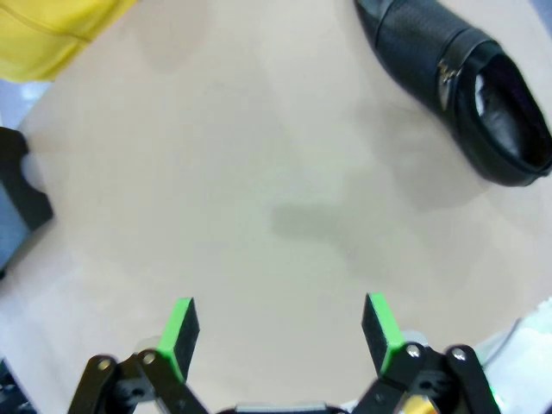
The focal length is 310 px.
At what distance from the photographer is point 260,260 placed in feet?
1.123

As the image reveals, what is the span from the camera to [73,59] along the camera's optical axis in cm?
35.4

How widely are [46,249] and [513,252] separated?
655 mm

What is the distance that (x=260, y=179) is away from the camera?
12.97 inches

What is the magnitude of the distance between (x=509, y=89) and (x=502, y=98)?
0.051ft

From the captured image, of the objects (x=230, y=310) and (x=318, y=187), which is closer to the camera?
(x=318, y=187)

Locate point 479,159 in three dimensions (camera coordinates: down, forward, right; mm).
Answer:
(-49, 242, 186)

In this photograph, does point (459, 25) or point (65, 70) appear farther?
point (65, 70)

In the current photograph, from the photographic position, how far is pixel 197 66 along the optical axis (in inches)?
12.73

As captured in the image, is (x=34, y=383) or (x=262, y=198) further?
(x=34, y=383)

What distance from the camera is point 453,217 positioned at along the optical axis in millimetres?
299

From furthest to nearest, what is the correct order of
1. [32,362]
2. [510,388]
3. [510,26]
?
[32,362]
[510,388]
[510,26]

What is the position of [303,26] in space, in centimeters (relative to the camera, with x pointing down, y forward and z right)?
(-20.3, 29.7, 2.9)

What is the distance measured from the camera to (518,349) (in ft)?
1.250

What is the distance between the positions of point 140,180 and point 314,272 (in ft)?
0.761

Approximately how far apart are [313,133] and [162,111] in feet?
0.581

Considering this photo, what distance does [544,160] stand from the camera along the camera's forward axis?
19.2 centimetres

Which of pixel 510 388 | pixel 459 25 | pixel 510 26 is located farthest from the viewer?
pixel 510 388

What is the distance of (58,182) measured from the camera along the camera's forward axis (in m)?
0.381

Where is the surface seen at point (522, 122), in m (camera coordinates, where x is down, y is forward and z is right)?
(-0.085, 0.217, 0.228)

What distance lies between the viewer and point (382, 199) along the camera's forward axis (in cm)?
31.0

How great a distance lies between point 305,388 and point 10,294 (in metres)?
0.578

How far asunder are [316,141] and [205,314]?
9.50 inches
